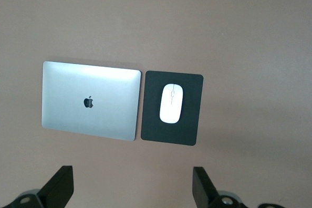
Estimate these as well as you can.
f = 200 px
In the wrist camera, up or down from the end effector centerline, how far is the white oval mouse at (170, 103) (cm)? Estimate: 1.6 cm up.
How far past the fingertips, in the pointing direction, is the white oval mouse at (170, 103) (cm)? It's 42.0 cm.
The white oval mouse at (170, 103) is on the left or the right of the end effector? Right, that's it.
